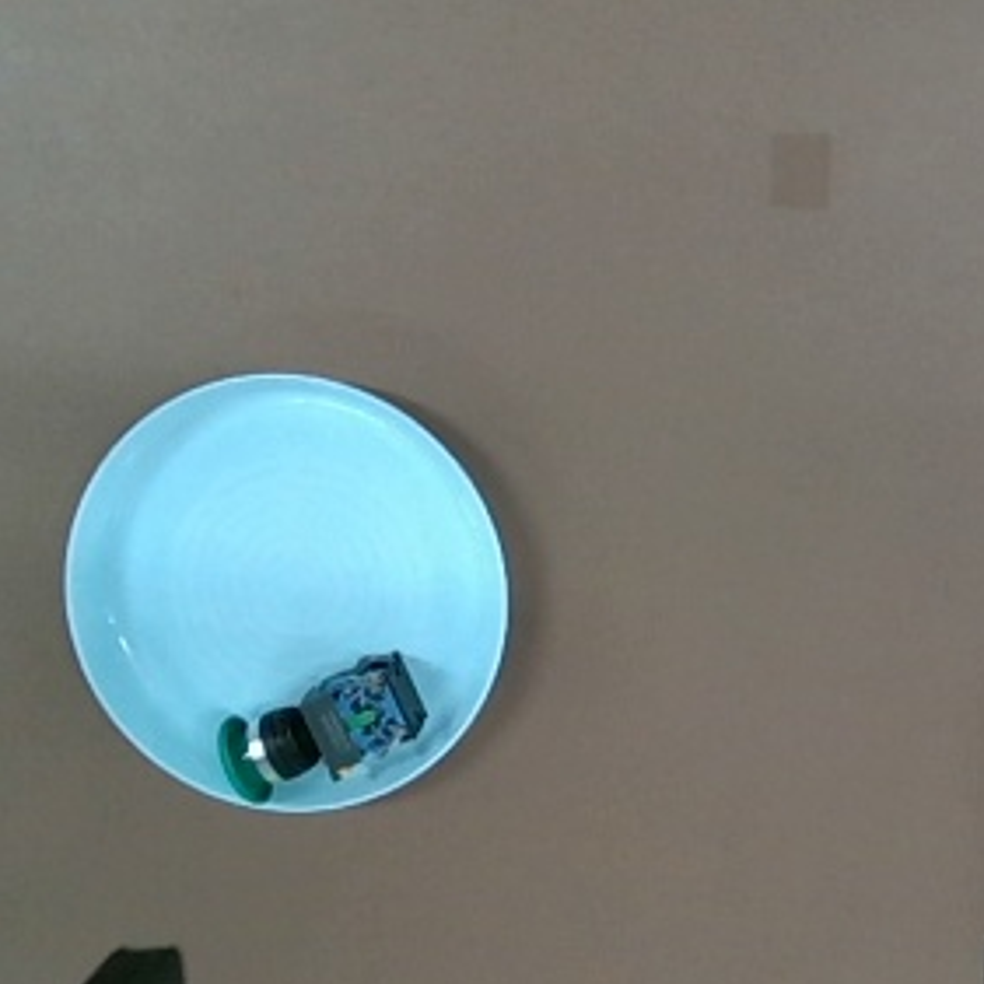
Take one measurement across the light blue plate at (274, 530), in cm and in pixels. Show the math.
True size ≈ 18.4 cm
Opposite edges: (68, 593), (506, 593)
Size in pixels = 506 − 68 = 438 px
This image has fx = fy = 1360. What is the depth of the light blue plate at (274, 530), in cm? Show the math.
Depth = focal length × true size ÷ size in pixels = 1360 × 18.4 ÷ 438 = 57.1 cm
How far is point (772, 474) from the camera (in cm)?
56.3
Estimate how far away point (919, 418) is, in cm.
55.7
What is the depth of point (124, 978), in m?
0.139
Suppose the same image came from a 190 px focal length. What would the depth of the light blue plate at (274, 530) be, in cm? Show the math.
Depth = focal length × true size ÷ size in pixels = 190 × 18.4 ÷ 438 = 8.0 cm
